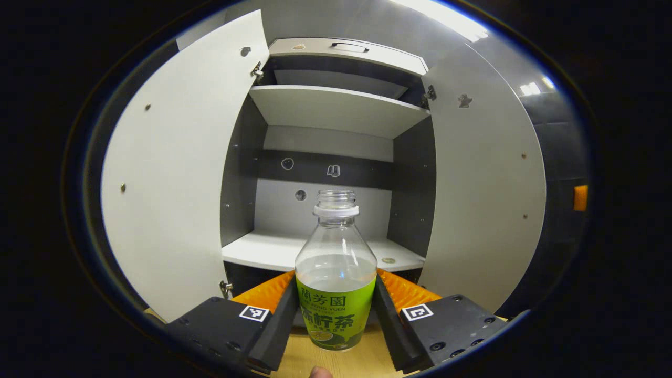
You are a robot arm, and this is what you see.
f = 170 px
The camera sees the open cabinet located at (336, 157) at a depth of 60 centimetres.
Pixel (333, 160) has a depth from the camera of 59 centimetres.
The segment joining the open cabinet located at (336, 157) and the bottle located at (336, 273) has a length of 54 centimetres.
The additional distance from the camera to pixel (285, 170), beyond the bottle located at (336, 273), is 47 centimetres.
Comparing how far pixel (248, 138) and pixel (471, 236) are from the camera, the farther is pixel (248, 138).
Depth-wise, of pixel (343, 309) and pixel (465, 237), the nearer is pixel (343, 309).
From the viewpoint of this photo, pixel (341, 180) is 59 centimetres away.
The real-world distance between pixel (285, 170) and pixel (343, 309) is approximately 54 centimetres.
